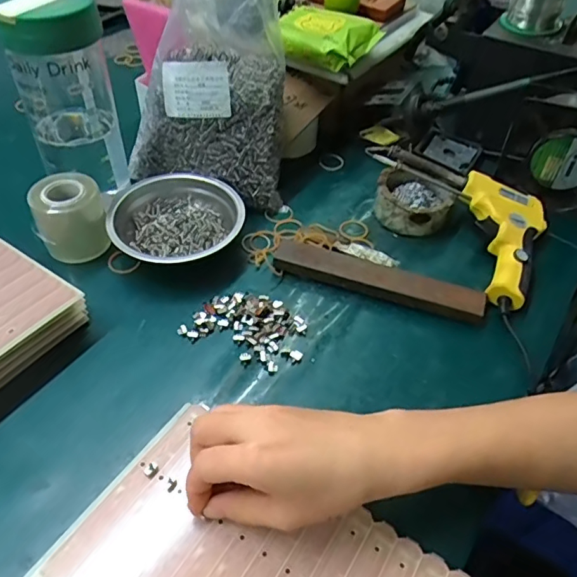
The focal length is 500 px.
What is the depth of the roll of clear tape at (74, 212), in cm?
47.8
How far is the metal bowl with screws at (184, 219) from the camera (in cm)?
49.6
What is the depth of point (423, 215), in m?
0.517
